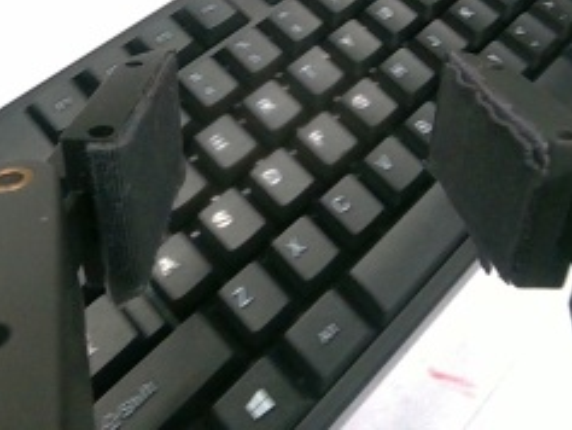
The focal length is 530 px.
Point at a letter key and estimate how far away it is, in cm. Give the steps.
Position in the image: (310, 141)
Edges: (309, 122), (343, 156)
Apparent size = √((343 − 309)² + (156 − 122)²) = 48 px
Actual size ≈ 1.5 cm
Depth = focal length × actual size / apparent size = 530 × 1.5 / 48 = 16.6 cm
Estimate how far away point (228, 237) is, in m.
0.140
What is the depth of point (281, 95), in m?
0.162
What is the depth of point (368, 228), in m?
0.146
